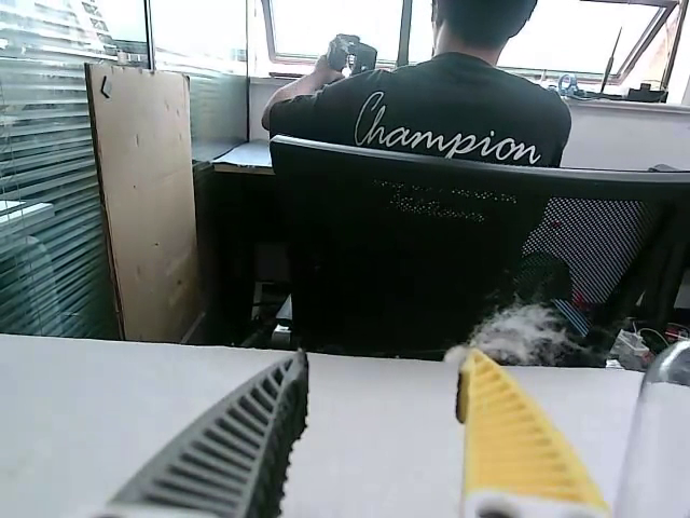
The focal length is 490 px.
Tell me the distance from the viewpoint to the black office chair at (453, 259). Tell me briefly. Roughly 56.8 centimetres from the viewpoint.
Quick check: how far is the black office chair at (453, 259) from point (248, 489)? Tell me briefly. About 50.7 centimetres.
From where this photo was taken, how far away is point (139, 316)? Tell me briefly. I'd estimate 104.5 centimetres.
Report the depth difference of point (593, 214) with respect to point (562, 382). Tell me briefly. Close to 7.4 centimetres.
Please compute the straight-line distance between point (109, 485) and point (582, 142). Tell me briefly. Approximately 205.6 centimetres.
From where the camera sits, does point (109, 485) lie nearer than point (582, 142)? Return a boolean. True
